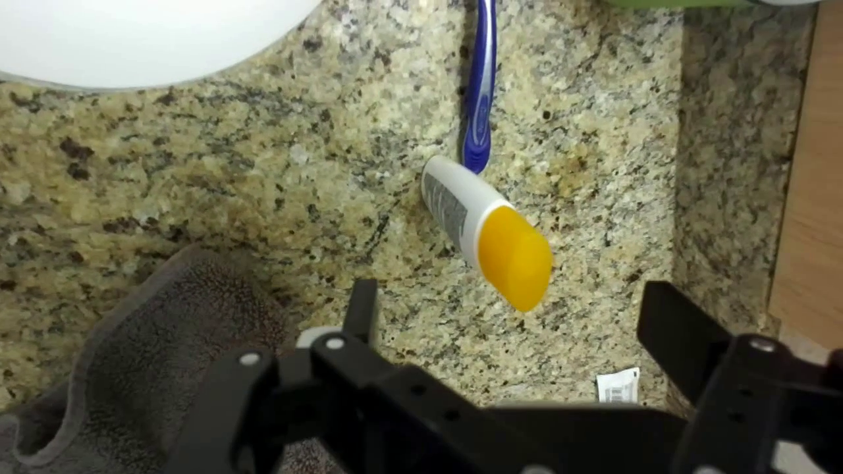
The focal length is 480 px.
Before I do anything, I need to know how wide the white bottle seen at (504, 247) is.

That'd be about 3.2 centimetres.

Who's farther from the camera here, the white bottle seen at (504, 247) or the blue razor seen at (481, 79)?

Farther: the blue razor

